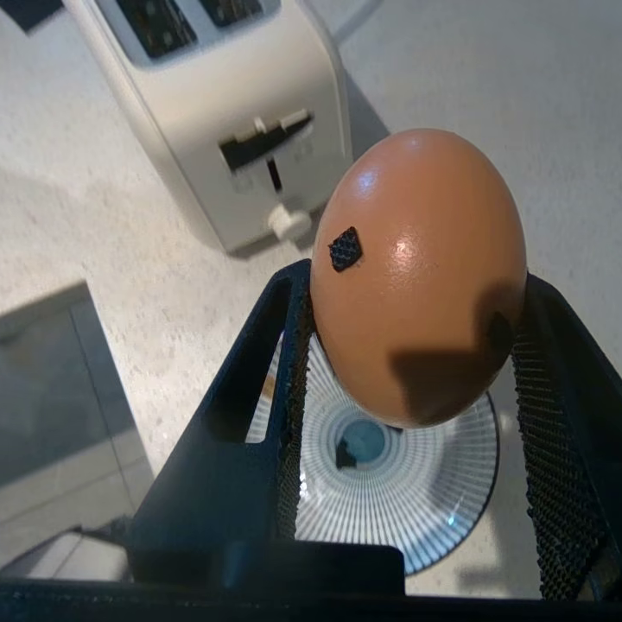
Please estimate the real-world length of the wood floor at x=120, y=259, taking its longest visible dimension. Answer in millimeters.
No wood floor in this image.
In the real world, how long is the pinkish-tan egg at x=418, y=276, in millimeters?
57
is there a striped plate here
Yes.
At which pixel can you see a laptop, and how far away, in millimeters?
Laptop not visible.
